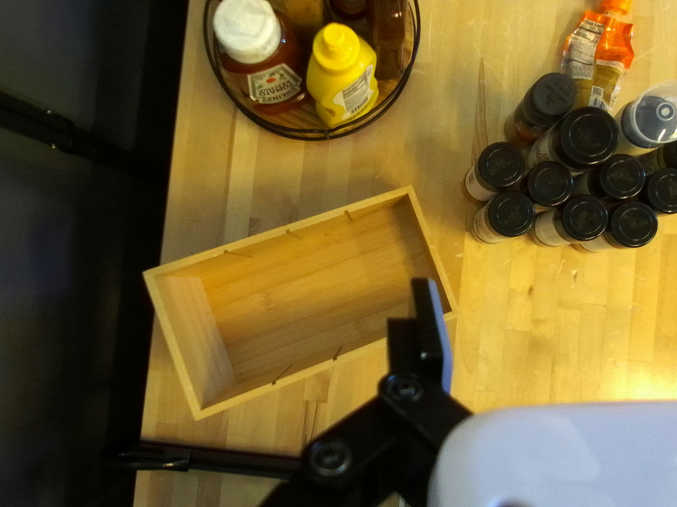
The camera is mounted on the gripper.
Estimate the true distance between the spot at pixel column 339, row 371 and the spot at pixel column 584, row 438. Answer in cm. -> 51.5 centimetres.
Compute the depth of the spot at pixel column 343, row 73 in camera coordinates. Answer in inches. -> 17.3 inches.
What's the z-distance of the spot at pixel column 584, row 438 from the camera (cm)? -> 7.2 centimetres.
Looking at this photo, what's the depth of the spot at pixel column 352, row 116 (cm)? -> 53.0 centimetres.
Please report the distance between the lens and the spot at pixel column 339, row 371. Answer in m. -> 0.574 metres.
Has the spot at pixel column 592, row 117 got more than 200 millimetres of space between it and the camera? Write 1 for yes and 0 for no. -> 1
